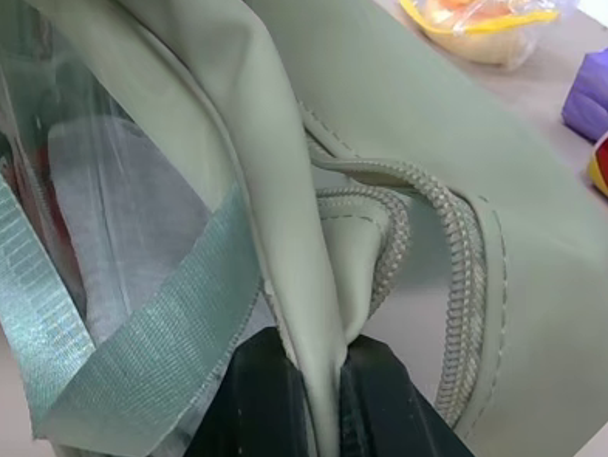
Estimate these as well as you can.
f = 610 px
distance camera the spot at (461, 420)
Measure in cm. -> Somewhere near 10 cm.
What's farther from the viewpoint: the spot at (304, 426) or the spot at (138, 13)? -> The spot at (138, 13) is further.
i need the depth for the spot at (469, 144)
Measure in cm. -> Somewhere near 11 cm.
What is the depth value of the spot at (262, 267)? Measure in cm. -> I'd say 9 cm.
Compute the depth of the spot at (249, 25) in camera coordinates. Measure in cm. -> That's 11 cm.
